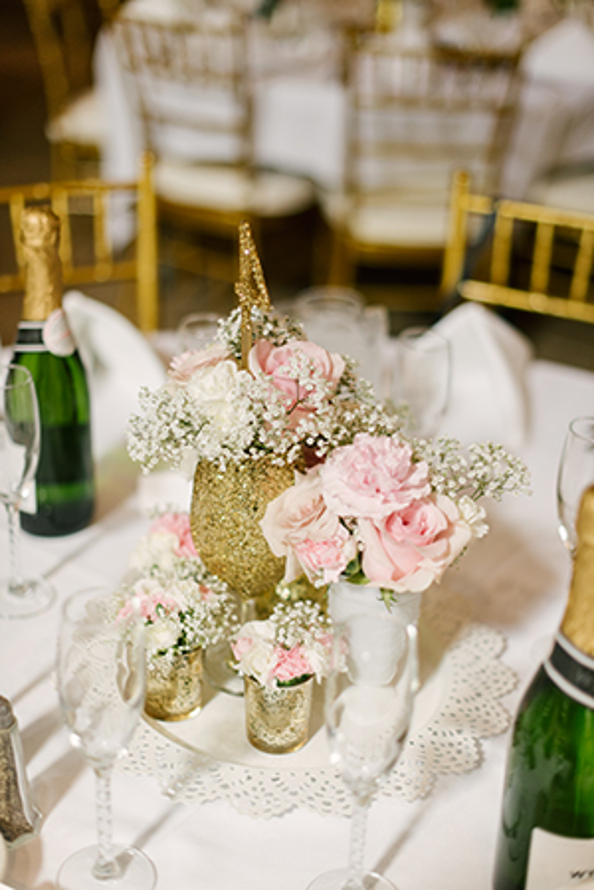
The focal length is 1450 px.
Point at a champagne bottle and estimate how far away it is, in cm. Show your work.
Position in the image: (54, 389)
Edge pixels: (38, 207), (66, 532)
Span in the image = √((66 - 38)² + (532 - 207)²) = 326 px
Real span ≈ 30.4 cm
Depth = focal length · real span / span in the image = 1450 · 30.4 / 326 = 135.2 cm
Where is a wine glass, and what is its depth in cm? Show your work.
Position in the image: (103, 724)
Edge pixels: (96, 589), (107, 887)
Span in the image = √((107 - 96)² + (887 - 589)²) = 298 px
Real span ≈ 19.4 cm
Depth = focal length · real span / span in the image = 1450 · 19.4 / 298 = 94.4 cm
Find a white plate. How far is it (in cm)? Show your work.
Position in the image: (307, 770)
Edge pixels: (121, 766), (513, 678)
Span in the image = √((513 - 121)² + (766 - 678)²) = 402 px
Real span ≈ 30.5 cm
Depth = focal length · real span / span in the image = 1450 · 30.5 / 402 = 110.0 cm
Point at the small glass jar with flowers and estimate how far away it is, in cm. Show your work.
Position in the image: (177, 615)
Edge pixels: (171, 512), (181, 718)
Span in the image = √((181 - 171)² + (718 - 512)²) = 206 px
Real span ≈ 15.6 cm
Depth = focal length · real span / span in the image = 1450 · 15.6 / 206 = 109.8 cm
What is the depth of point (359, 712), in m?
0.928
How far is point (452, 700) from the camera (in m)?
1.154
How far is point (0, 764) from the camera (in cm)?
99.7
